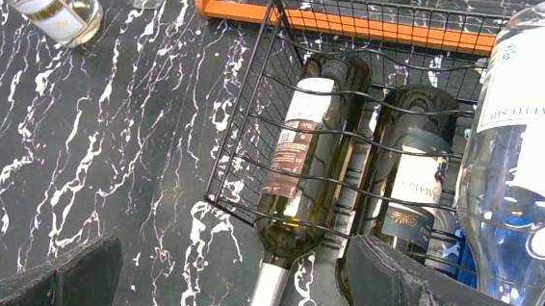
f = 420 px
Compared with the left side of the image, does the right side show more or less of the dark wine bottle at <415, 176>?
Answer: more
If you listed the objects in the order a Hebrew reader scans a line, which comes last, the green wine bottle at <316, 196> or the dark wine bottle at <415, 176>?
Answer: the green wine bottle
